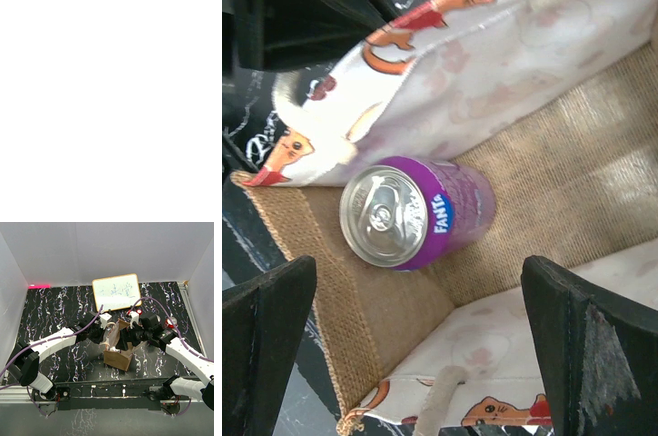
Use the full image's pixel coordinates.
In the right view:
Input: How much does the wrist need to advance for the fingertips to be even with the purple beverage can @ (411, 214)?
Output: 3.7 cm
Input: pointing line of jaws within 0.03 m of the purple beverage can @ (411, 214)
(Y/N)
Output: Y
